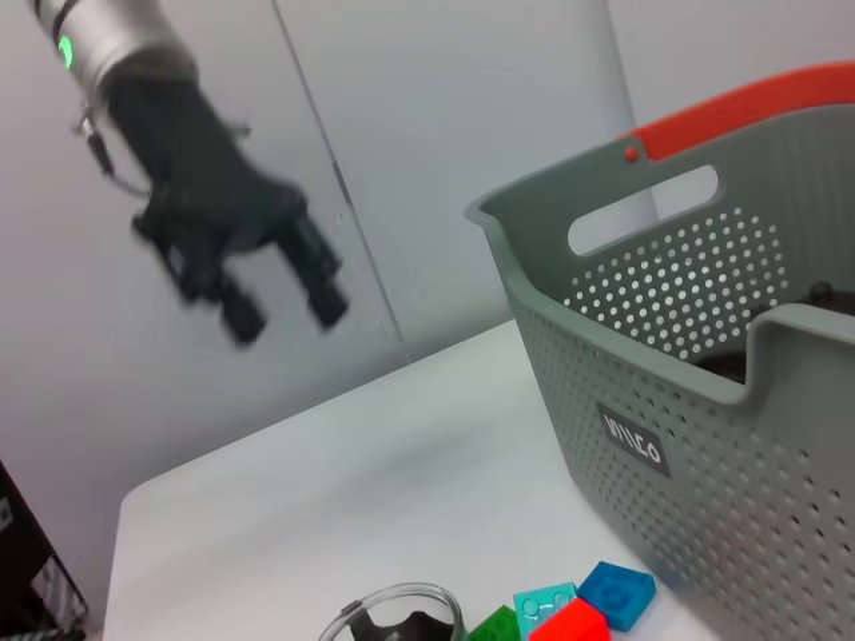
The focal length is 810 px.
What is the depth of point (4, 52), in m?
0.704
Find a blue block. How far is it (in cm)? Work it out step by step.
Position in the image: (621, 593)
Edges: (593, 571), (643, 611)
Apparent size = sqrt((643 - 593)**2 + (611 - 571)**2) = 64 px
Real size ~ 3.1 cm
Depth = focal length * real size / apparent size = 810 * 3.1 / 64 = 39.2 cm
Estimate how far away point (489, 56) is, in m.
0.798
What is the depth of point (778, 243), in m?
0.558
